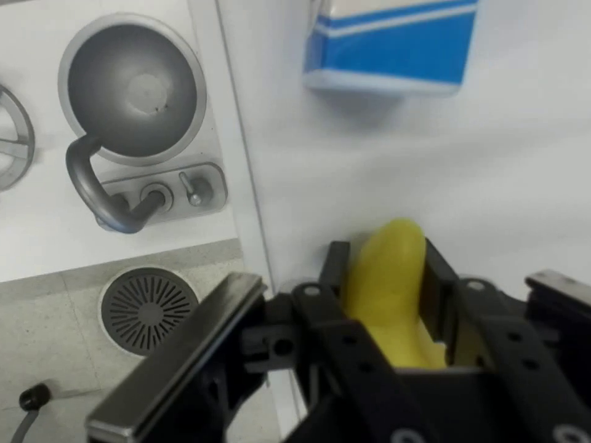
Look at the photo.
The yellow banana at 385,295 appears at a camera distance of 13.9 centimetres.
Of the spot at pixel 425,217 and the spot at pixel 173,344, the one sitting further away is the spot at pixel 425,217.
The range from the camera to the spot at pixel 49,406 is 115.7 centimetres.
In camera coordinates, the spot at pixel 225,118 has a depth of 15.7 centimetres.
In this image, the depth of the spot at pixel 552,250 is roughly 17.7 centimetres.
